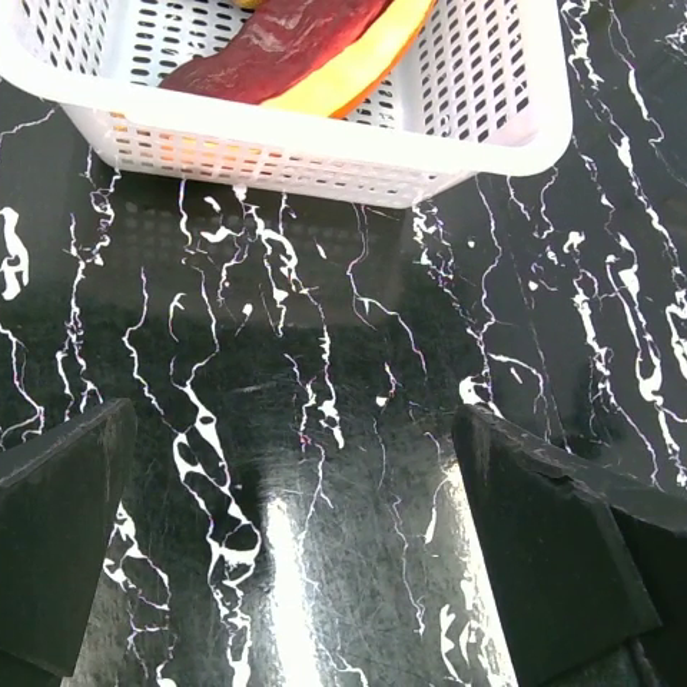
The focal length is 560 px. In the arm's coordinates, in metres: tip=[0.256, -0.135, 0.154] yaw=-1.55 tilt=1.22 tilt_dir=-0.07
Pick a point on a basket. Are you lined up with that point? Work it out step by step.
Basket: pixel (271, 143)
Going straight down, the gripper lands at: (229, 480)
Gap right in the picture: about -0.001 m
Gap up in the picture: about 0.125 m
Picture right, in the arm's axes = (cos(yaw), sin(yaw)) = (cos(-1.55), sin(-1.55)) = (0.021, -1.000)
Picture up, in the arm's axes = (-sin(yaw), cos(yaw)) = (1.000, 0.021)
Move = gap right * picture right + gap up * picture up = -0.001 * (0.021, -1.000) + 0.125 * (1.000, 0.021) = (0.125, 0.004) m
Goal = tip + move = (0.256, -0.135) + (0.125, 0.004) = (0.381, -0.131) m
Length of the move = sqrt(0.125^2 + 0.004^2) = 0.125 m
Lined up (within 0.02 m)? 0.125 >= 0.02, so no
